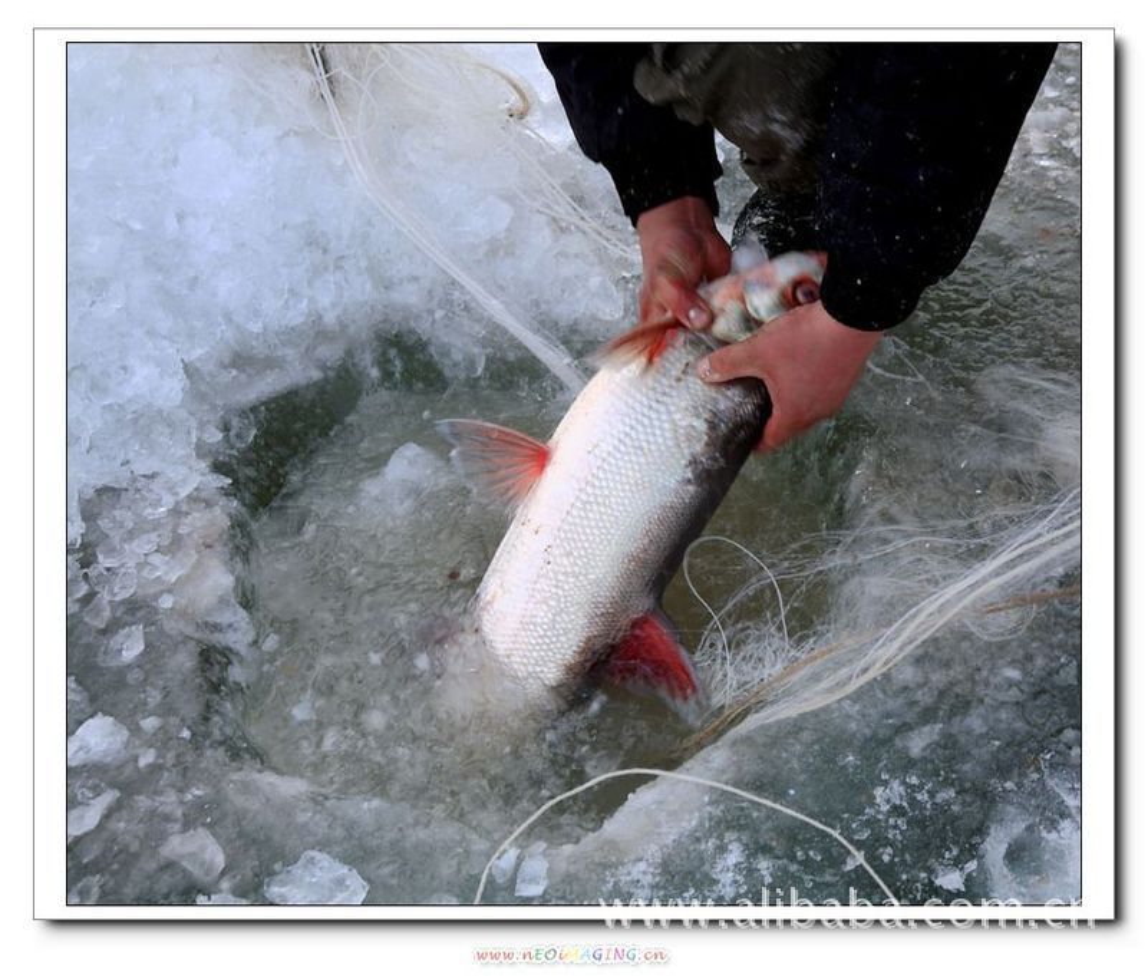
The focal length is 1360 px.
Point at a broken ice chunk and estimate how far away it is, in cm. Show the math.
Position in the image: (316, 883)
Opposite edges: (263, 886), (365, 881)
Size in the image = √((365 - 263)² + (886 - 881)²) = 102 px
Real size ≈ 8.0 cm
Depth = focal length · real size / size in the image = 1360 · 8.0 / 102 = 106.7 cm
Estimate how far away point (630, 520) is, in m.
1.135
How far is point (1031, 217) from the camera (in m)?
1.377
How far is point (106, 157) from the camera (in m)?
1.262
